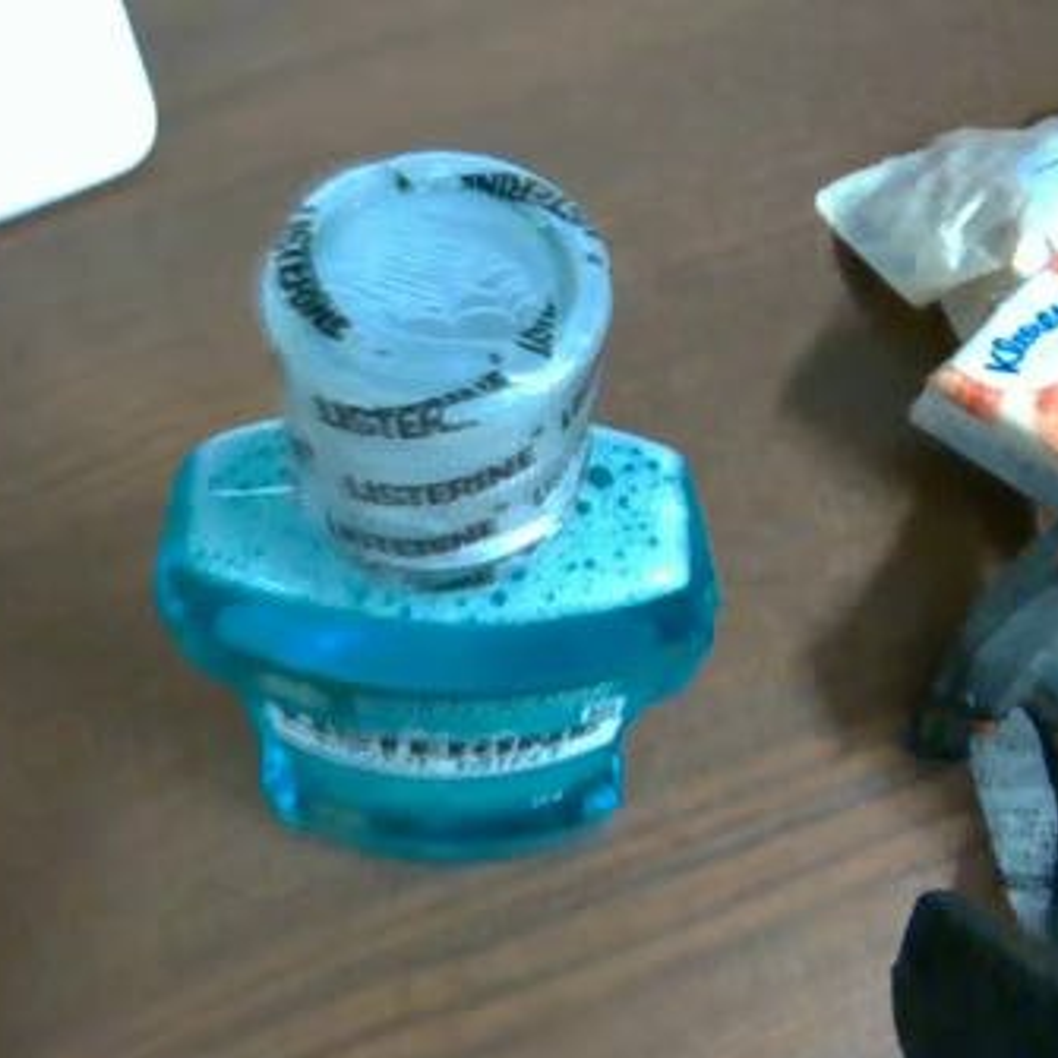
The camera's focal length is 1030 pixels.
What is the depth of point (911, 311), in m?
0.300
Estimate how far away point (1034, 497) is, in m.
0.258
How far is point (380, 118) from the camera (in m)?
0.344
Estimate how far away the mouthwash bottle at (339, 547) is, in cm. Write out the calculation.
Real size ≈ 6.3 cm
Endpoints: (162, 613), (636, 437)
Apparent size = √((636 - 162)² + (613 - 437)²) = 506 px
Depth = focal length × real size / apparent size = 1030 × 6.3 / 506 = 12.8 cm
